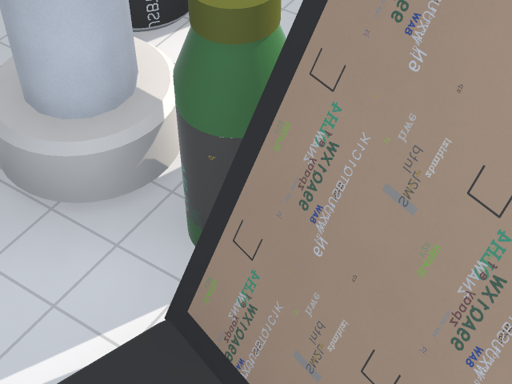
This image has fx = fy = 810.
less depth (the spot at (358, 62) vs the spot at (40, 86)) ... The spot at (358, 62)
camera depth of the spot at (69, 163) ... 32.4 cm
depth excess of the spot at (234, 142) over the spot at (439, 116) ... 6.8 cm
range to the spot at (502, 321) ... 19.7 cm
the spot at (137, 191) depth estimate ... 35.0 cm
